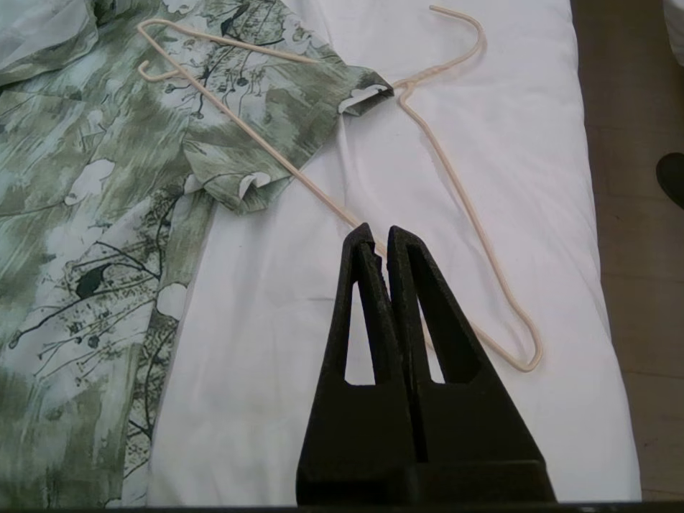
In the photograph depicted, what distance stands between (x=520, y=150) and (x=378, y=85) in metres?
0.116

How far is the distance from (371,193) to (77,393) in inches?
8.49

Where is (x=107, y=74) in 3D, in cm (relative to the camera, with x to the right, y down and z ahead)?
(-18.8, -14.6, 37.4)

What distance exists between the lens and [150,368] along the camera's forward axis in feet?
0.878

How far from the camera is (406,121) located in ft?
1.147

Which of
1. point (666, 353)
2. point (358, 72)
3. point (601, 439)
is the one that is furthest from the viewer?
point (666, 353)

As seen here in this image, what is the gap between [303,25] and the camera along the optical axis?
1.245 feet

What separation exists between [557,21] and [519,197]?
207mm

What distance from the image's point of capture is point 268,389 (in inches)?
10.48

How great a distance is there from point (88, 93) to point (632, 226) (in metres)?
1.049

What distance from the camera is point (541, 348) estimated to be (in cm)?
26.2

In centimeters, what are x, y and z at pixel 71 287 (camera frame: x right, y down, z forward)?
(-16.6, 1.9, 28.5)

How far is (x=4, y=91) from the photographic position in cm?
36.6

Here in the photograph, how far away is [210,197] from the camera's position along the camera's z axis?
31.2cm

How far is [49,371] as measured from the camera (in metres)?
0.265

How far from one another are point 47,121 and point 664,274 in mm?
1082

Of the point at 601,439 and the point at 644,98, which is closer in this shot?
the point at 601,439

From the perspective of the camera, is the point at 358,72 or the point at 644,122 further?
the point at 644,122

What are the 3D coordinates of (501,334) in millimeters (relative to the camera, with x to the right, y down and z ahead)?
(93, 46, 269)

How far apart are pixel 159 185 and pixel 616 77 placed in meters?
1.284

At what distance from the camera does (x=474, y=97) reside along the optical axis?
362 millimetres

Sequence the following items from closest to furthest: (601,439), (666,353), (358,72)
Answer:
(601,439)
(358,72)
(666,353)

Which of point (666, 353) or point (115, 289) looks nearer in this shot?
point (115, 289)
